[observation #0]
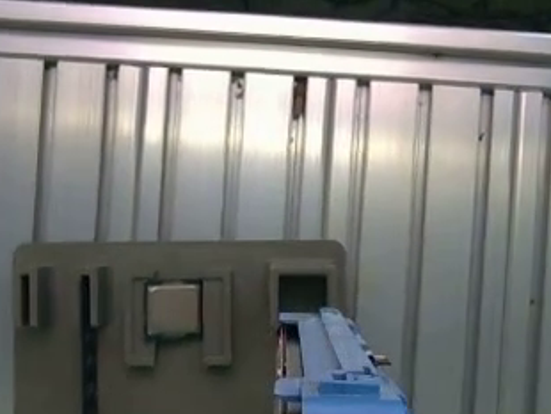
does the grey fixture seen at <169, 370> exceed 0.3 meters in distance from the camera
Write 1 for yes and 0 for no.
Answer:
1
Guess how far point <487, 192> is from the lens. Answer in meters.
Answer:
0.450 meters
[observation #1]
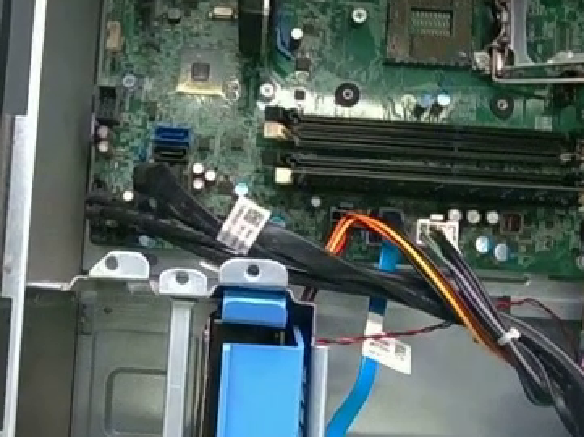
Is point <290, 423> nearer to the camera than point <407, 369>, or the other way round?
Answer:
point <290, 423>
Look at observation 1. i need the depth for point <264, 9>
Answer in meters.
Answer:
0.251 meters
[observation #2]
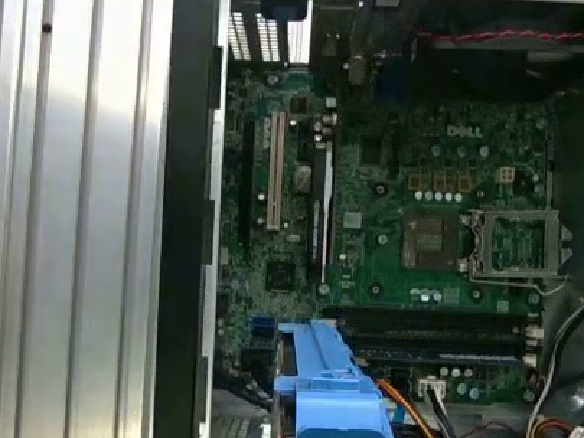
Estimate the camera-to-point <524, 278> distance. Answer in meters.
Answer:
0.421 meters
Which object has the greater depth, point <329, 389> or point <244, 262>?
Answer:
point <244, 262>
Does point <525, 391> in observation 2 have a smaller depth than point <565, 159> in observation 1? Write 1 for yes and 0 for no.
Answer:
0
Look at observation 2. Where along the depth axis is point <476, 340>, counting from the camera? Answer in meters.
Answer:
0.414 meters
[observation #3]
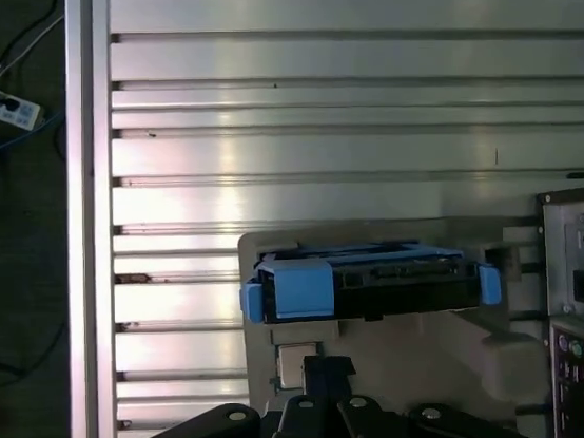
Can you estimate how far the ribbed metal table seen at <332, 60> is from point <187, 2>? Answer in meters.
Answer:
0.132 meters
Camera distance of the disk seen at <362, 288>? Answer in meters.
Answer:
0.192 meters
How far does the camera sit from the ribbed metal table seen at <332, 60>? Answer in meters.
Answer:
0.350 meters
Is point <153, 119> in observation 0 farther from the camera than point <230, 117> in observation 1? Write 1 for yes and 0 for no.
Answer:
1
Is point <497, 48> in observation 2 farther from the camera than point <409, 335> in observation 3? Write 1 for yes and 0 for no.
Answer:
0
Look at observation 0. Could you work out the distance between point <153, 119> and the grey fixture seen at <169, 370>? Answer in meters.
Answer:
0.158 meters
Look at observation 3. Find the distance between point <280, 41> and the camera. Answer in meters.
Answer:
0.351 meters
